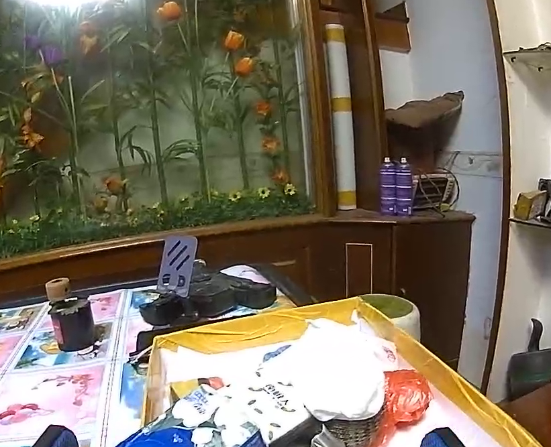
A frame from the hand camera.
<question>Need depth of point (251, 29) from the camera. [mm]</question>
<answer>approx. 1506 millimeters</answer>
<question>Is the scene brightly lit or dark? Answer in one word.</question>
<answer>Bright</answer>
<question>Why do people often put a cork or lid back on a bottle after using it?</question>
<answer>It keeps the contents from spilling, drying out or getting dirty.</answer>
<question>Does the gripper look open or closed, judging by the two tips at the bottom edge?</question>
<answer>Open, with the tips apart.</answer>
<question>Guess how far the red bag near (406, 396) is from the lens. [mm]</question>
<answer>approx. 274 millimeters</answer>
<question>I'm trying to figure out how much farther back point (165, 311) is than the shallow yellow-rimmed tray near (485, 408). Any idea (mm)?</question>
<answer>approx. 317 millimeters</answer>
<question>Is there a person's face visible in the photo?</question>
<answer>No, there isn't.</answer>
